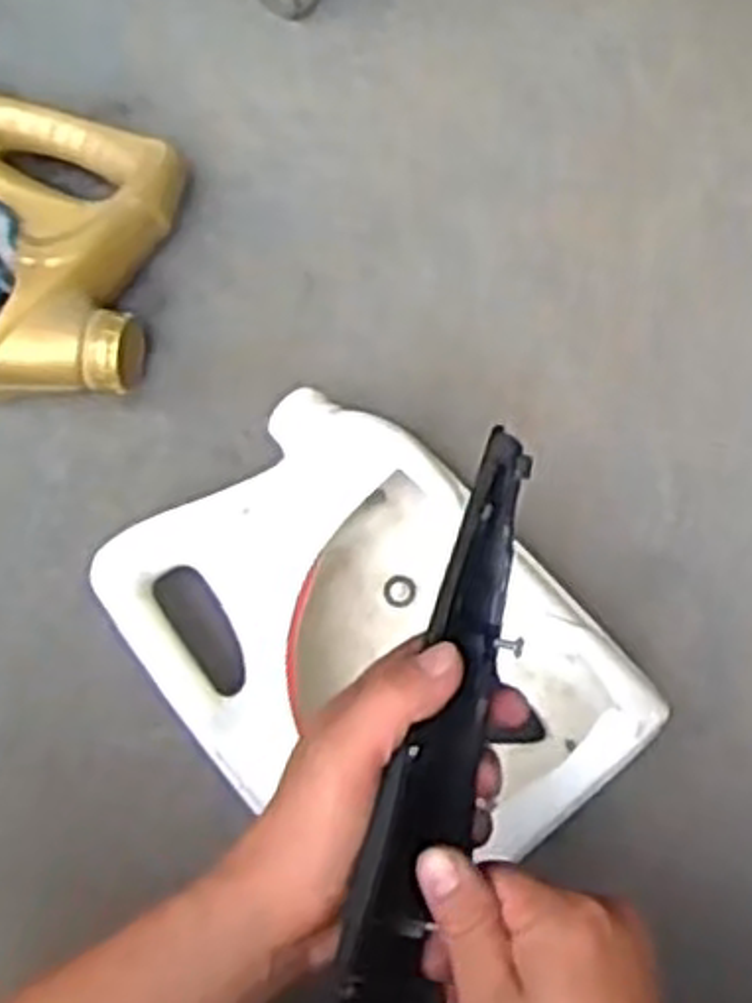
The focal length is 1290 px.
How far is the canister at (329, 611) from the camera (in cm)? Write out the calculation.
Edges: (216, 490), (537, 847)
Actual size ≈ 28.3 cm
Apparent size = sqrt((537 - 216)^2 + (847 - 490)^2) = 480 px
Distance = focal length * actual size / apparent size = 1290 * 28.3 / 480 = 76.1 cm
